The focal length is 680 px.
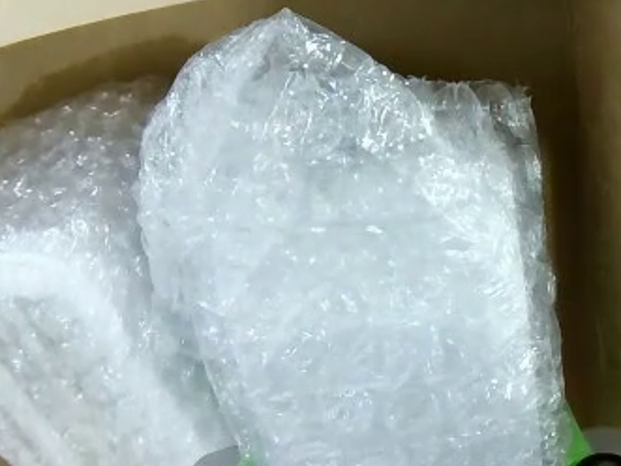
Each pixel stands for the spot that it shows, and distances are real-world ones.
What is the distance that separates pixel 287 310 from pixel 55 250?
0.206 ft

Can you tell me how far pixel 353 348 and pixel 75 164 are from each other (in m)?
0.077

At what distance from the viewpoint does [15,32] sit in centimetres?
9.3

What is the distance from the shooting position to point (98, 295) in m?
0.142

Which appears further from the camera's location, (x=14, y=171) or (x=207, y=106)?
(x=14, y=171)

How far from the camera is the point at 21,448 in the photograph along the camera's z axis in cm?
17.8

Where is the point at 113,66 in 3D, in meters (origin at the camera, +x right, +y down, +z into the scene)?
(-0.058, -0.047, 0.189)

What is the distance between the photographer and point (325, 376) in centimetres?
10.3

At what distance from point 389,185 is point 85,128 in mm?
86

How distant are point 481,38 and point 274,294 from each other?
0.326 ft

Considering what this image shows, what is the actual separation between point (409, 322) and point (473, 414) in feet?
0.061

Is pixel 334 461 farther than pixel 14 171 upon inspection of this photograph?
No

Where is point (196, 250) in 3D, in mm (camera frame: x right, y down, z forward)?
(-18, 3, 104)

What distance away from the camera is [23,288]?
14.3 centimetres

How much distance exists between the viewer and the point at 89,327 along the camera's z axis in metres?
0.146

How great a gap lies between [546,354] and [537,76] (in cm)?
9.1

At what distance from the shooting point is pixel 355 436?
0.342 feet

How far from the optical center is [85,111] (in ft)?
0.514

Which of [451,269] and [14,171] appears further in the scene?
[14,171]

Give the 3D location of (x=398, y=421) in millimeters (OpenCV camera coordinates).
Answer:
(13, 29, 103)

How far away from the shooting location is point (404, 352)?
0.327 feet
